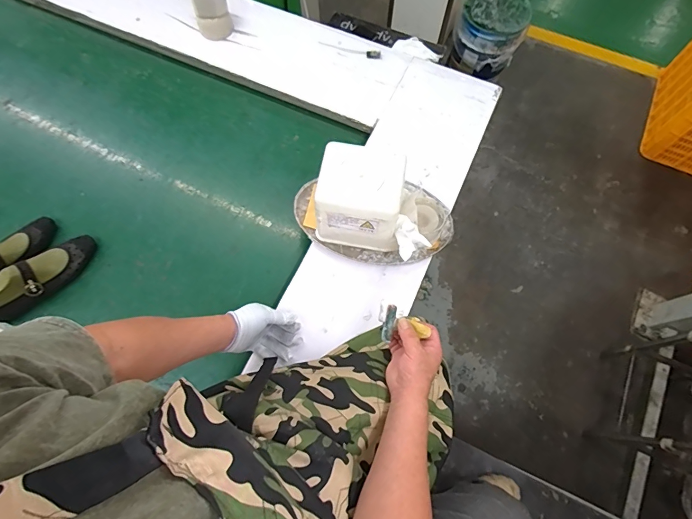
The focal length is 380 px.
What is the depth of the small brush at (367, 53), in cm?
99.8
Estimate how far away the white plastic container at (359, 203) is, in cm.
74.7
